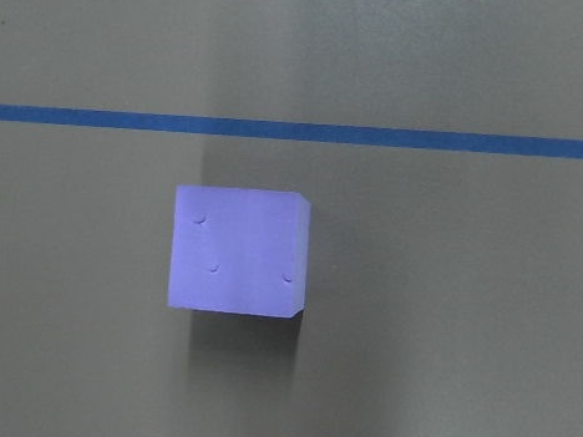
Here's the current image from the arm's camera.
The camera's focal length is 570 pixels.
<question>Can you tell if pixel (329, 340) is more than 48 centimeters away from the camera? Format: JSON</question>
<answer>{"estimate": false}</answer>
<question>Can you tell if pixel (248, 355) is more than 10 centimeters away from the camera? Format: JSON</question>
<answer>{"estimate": true}</answer>
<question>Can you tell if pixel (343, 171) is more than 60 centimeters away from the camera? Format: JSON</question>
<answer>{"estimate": false}</answer>
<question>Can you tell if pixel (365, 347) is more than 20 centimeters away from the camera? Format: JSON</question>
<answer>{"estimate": true}</answer>
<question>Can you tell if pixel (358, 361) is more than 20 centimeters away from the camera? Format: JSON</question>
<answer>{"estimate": true}</answer>
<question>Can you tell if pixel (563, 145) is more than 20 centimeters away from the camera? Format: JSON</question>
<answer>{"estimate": true}</answer>
